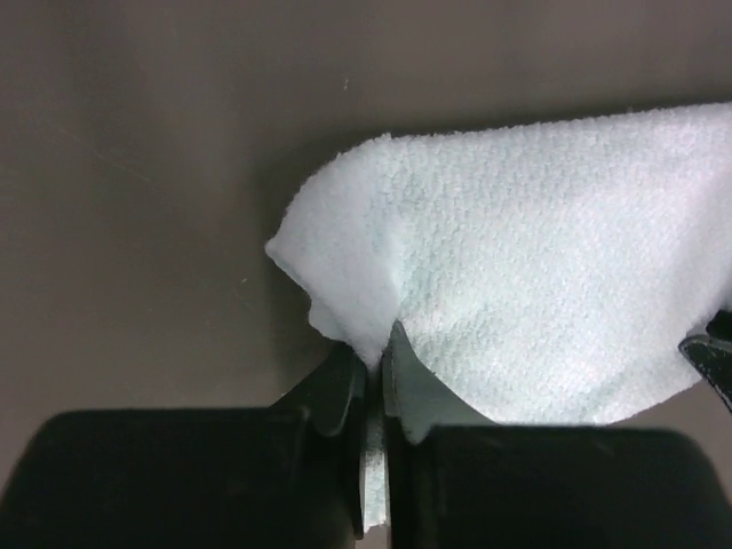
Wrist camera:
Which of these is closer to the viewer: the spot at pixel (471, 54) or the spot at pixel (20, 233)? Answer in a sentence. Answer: Of the spot at pixel (471, 54) and the spot at pixel (20, 233), nearest the camera position is the spot at pixel (20, 233).
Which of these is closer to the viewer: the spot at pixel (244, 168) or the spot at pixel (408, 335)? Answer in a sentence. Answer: Of the spot at pixel (244, 168) and the spot at pixel (408, 335), nearest the camera position is the spot at pixel (244, 168).
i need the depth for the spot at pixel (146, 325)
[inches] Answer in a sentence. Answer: The spot at pixel (146, 325) has a depth from the camera of 4.8 in.
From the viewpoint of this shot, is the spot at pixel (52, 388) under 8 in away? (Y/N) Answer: Y
